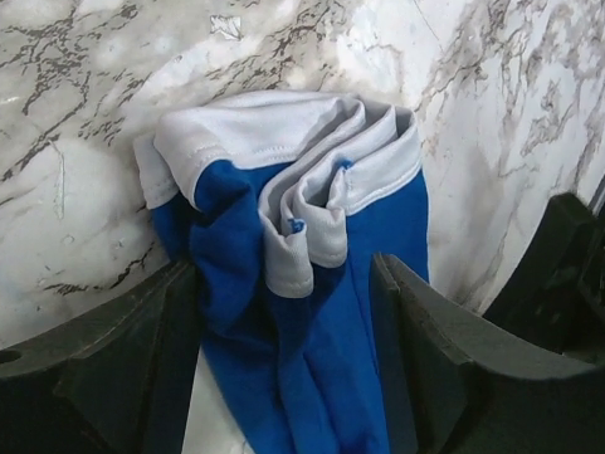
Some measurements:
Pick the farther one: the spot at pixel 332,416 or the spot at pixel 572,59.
The spot at pixel 572,59

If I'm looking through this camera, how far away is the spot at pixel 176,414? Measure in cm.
11.7 centimeters

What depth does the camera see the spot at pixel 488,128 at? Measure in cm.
27.6 centimeters

